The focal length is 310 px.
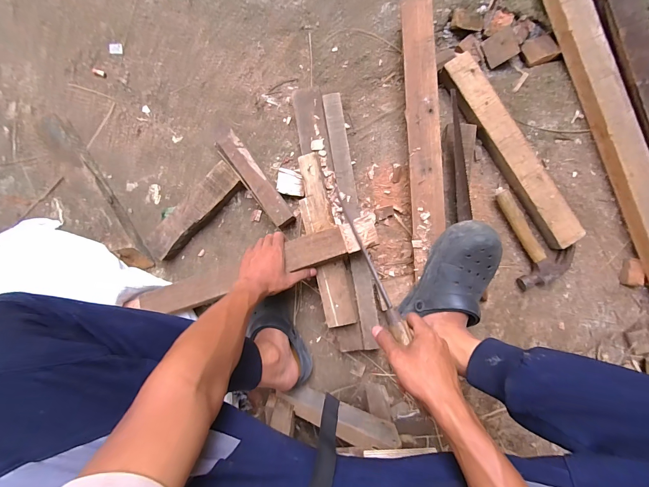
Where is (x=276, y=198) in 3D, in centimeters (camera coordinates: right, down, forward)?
(-9.9, -9.3, 63.8)

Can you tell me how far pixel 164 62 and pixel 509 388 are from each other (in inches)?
35.82

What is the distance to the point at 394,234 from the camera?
689mm

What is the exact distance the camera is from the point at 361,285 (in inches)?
25.35

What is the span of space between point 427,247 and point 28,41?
1.019 meters

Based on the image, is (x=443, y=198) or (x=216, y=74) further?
(x=216, y=74)

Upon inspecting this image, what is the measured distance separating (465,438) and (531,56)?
29.66 inches

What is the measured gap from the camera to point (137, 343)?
0.337 m

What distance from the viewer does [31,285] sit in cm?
64.2

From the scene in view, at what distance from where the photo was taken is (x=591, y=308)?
679 millimetres

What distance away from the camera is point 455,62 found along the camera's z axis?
629 millimetres

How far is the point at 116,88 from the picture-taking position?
0.715 metres

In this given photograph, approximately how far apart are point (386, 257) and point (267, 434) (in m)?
0.436

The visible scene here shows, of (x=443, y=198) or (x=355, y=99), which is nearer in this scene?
(x=443, y=198)

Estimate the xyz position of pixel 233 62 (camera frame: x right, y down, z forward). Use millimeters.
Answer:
(-203, -405, 692)

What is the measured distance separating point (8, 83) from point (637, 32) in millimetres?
1351

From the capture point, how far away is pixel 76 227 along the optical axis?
28.69 inches

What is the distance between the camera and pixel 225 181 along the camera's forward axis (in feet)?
2.166

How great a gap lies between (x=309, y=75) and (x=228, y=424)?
0.673 m

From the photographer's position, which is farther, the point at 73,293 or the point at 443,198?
the point at 73,293

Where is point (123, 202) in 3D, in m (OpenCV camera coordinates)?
(-0.465, -0.095, 0.716)
